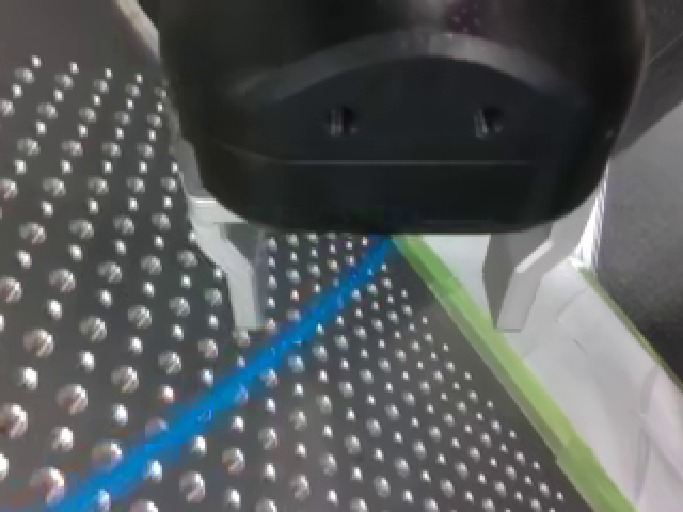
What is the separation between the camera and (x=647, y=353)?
2.603 ft

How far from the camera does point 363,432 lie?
0.274m

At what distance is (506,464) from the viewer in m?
0.342

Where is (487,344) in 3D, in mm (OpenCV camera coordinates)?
(97, 59, 428)

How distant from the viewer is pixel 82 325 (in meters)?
0.209

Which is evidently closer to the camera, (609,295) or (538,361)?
(538,361)

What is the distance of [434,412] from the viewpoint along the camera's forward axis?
0.324 meters

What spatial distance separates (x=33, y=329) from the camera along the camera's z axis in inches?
7.70

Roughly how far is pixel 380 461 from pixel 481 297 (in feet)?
0.751

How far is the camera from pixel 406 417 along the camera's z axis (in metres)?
0.303

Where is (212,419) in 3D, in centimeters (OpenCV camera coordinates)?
(-4.4, 5.6, 22.1)

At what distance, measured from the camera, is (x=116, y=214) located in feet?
0.837

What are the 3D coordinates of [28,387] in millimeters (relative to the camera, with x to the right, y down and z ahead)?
(-89, 37, 182)

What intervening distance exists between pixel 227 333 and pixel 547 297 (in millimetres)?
469

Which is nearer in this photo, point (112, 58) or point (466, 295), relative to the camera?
point (112, 58)

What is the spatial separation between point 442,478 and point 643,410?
15.96 inches

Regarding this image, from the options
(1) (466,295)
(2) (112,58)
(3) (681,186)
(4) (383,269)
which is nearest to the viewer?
(2) (112,58)

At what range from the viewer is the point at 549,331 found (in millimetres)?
587

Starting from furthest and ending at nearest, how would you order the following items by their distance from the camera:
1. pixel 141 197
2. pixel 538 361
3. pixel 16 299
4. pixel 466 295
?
pixel 538 361 → pixel 466 295 → pixel 141 197 → pixel 16 299

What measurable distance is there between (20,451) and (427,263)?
313mm

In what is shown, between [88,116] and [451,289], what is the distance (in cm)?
25.9

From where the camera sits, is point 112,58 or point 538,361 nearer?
point 112,58
